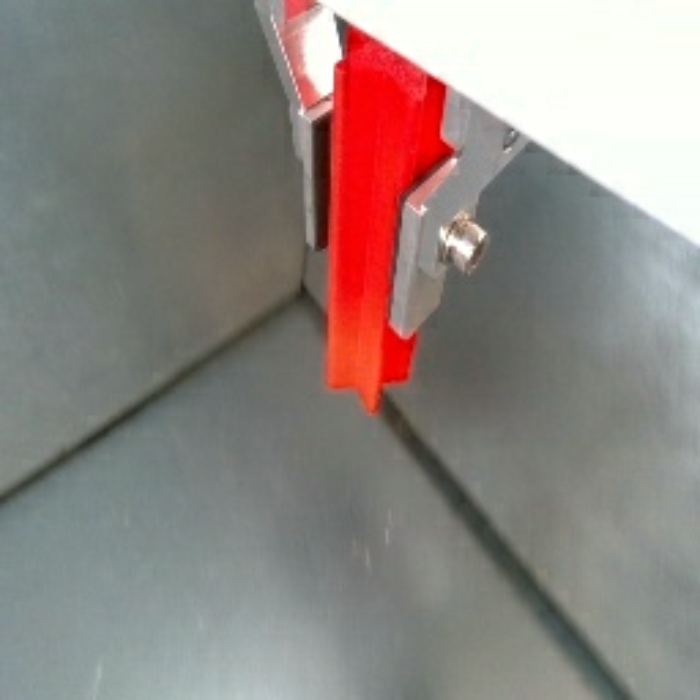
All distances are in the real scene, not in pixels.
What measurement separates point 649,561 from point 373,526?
0.398 ft

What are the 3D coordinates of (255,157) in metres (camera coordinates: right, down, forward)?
(-0.055, -0.094, 0.274)

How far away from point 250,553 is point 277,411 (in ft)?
0.213

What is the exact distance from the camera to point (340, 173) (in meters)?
0.131

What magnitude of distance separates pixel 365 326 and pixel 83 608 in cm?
16.7

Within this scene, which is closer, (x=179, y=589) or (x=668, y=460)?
(x=668, y=460)

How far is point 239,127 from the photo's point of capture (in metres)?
0.268

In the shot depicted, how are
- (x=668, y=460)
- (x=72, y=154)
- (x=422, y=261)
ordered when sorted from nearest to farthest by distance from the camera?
1. (x=422, y=261)
2. (x=668, y=460)
3. (x=72, y=154)

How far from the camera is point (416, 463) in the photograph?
0.792 ft

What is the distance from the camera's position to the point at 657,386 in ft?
0.598

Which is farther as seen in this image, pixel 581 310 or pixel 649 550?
pixel 581 310

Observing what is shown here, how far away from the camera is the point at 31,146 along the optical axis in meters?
0.217

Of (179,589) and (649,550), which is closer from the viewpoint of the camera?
(649,550)

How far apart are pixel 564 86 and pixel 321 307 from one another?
0.226 meters

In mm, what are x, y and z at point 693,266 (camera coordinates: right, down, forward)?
(149, -28, 180)

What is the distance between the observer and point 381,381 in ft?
0.565

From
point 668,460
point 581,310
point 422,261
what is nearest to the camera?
point 422,261

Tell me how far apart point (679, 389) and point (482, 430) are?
3.26 inches

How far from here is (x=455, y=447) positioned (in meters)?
0.226

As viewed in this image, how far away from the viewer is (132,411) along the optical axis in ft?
0.828

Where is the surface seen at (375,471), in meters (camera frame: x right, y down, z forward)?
(0.019, 0.049, 0.238)

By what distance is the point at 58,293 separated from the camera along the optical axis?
0.742 feet

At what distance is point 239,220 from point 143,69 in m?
0.080
